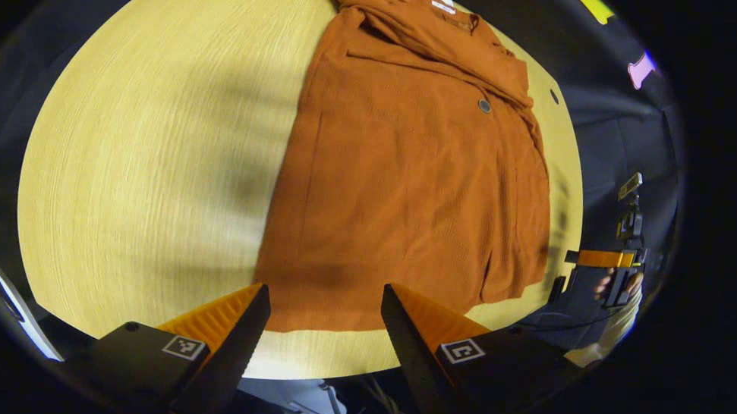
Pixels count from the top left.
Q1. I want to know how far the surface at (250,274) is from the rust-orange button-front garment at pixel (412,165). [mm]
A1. That's roughly 180mm.

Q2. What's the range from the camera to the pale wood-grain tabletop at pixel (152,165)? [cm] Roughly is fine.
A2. Close to 14cm.

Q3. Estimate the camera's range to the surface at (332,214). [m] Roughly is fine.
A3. The camera is 0.19m from the surface at (332,214).

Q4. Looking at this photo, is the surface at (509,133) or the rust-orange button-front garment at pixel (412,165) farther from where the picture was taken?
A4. I'd go with the surface at (509,133).

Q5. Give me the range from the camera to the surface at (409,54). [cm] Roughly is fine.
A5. That's 23cm.

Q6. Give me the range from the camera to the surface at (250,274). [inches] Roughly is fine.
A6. Looks like 7in.

